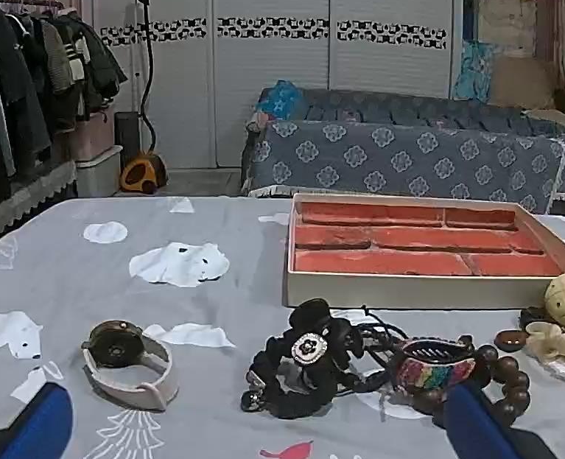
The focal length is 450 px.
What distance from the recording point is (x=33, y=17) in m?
1.826

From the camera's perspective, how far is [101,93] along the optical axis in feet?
7.898

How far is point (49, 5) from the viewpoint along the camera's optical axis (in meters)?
2.151

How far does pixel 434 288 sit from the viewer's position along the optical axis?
389mm

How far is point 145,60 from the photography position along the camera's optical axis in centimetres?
328.3

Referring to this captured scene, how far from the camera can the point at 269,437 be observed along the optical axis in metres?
0.255

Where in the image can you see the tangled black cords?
(314, 356)

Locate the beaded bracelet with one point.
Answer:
(506,379)

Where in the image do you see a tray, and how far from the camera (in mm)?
(425, 283), 388 mm

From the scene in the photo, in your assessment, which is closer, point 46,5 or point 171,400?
point 171,400

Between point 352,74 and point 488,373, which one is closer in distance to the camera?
point 488,373

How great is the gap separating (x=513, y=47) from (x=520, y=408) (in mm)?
3974

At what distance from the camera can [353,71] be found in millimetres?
3436

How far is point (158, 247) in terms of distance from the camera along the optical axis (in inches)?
20.11

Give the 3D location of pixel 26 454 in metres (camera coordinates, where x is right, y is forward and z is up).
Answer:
(-0.053, 0.075, -0.047)

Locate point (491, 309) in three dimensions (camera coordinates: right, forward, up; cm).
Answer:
(20.0, 39.5, -7.4)

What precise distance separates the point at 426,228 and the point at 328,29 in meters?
3.150

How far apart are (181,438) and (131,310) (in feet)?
0.533

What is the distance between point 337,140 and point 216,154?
2.175 meters
